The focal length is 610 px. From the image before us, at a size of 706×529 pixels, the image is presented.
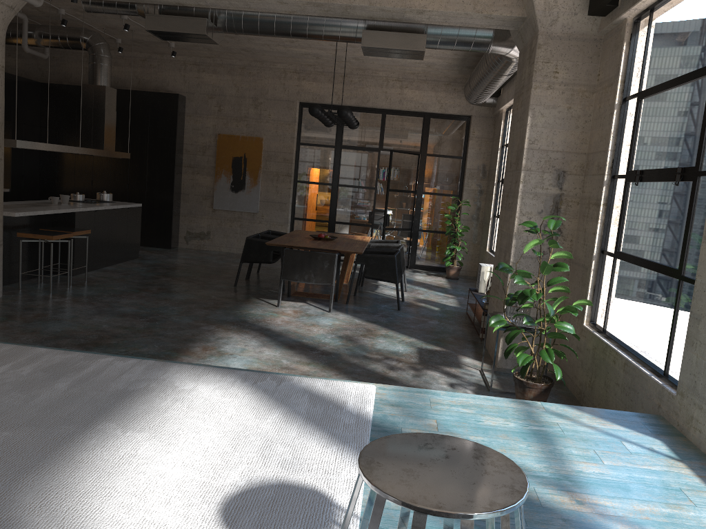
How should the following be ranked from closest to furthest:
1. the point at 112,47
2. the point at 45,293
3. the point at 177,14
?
1. the point at 177,14
2. the point at 45,293
3. the point at 112,47

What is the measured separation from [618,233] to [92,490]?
4121 millimetres

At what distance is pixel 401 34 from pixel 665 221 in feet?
11.3

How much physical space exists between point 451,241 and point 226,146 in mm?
4813

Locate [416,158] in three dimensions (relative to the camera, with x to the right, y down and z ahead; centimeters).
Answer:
(125, -211, 1211)

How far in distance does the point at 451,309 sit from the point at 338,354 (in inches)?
122

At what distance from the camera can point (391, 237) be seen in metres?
12.0

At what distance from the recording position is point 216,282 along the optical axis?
902cm

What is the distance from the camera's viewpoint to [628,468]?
2.86 meters

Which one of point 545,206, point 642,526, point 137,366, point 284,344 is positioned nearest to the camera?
point 642,526

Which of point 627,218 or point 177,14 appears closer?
point 627,218

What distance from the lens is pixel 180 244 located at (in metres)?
12.5

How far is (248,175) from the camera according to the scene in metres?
12.2

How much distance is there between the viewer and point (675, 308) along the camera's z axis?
12.2 ft

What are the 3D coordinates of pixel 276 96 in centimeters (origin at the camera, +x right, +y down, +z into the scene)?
(-149, -331, 1199)

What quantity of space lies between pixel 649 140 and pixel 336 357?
320 centimetres

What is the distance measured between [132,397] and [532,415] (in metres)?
2.18

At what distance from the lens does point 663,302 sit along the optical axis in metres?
3.91

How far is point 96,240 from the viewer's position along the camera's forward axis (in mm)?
9081

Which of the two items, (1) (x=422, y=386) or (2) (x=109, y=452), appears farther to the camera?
(1) (x=422, y=386)

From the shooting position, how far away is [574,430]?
3269mm

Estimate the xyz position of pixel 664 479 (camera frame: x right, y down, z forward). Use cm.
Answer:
(141, 98, 277)
